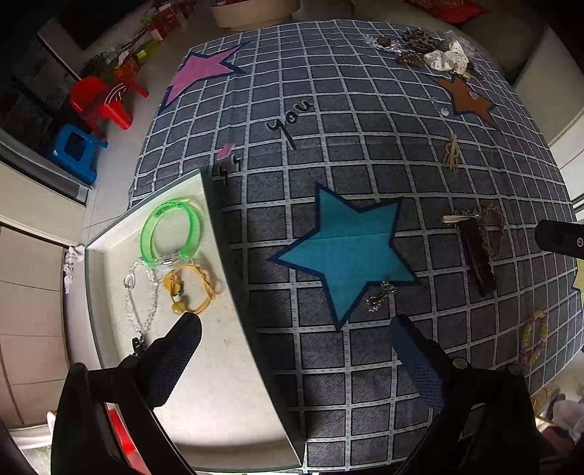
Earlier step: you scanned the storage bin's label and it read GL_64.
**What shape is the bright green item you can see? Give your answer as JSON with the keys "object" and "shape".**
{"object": "bright green item", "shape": "ring"}

**the depth at the blue star at (347, 249)?**
7.6 inches

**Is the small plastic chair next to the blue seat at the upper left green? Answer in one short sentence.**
No, the small plastic chair there is red.

**How far off is the spot at pixel (436, 144) from whoever took this picture?**
8.0 inches

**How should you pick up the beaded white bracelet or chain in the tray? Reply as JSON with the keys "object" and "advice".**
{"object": "beaded white bracelet or chain", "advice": "Pinch it gently near one end and lift slowly so it doesn't snag on the items beside it."}

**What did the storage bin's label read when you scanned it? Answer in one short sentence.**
The storage bin's label read GL_64.

